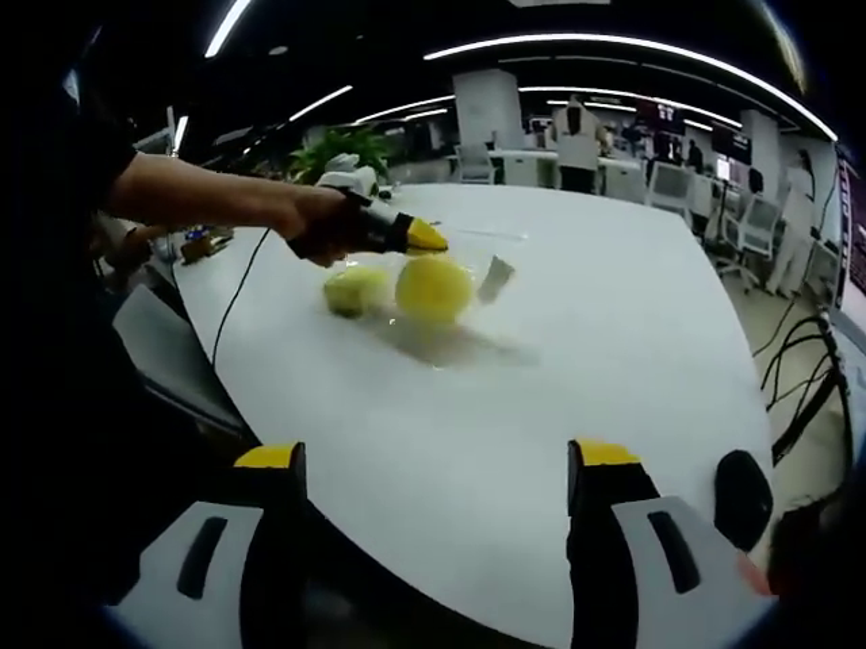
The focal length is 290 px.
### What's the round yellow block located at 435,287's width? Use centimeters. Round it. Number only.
9

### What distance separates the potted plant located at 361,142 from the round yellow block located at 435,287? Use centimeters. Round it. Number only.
81

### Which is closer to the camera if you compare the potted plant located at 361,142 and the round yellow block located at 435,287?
round yellow block

